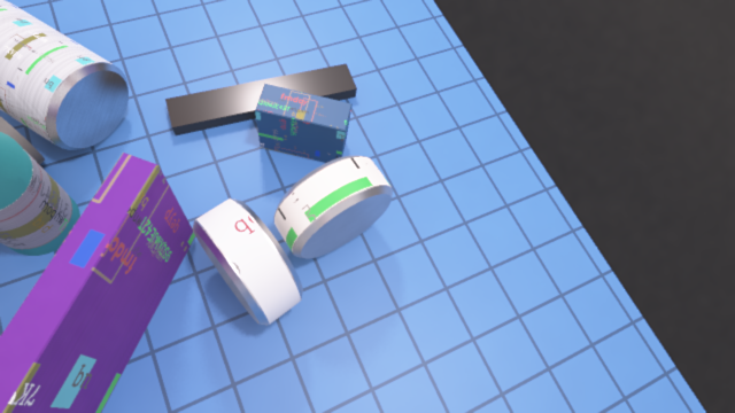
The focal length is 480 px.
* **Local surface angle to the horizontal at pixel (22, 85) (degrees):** 36
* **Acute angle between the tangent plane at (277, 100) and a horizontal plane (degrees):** 0
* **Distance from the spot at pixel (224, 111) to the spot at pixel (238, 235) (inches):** 6
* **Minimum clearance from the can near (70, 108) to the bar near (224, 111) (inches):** 1
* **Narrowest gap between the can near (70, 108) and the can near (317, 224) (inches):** 6
